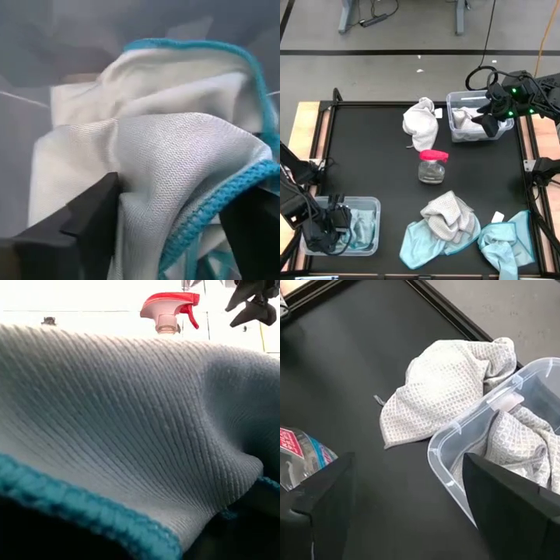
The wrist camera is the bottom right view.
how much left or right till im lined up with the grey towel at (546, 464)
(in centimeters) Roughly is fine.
Looks like 16 cm to the right.
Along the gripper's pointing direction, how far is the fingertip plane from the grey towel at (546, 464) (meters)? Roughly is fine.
0.14 m or so.
